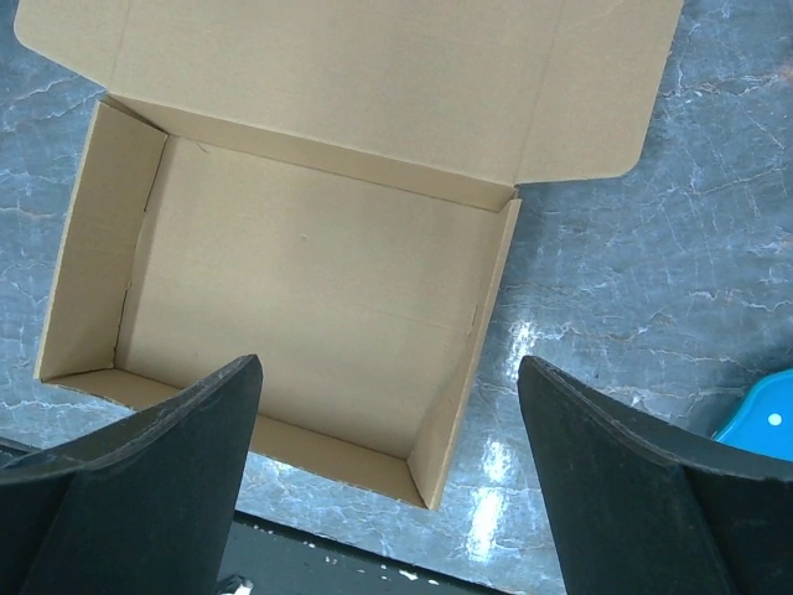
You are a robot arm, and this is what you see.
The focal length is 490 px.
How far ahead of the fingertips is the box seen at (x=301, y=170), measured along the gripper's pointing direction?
0.206 m

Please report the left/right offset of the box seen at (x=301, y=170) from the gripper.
left by 0.061 m

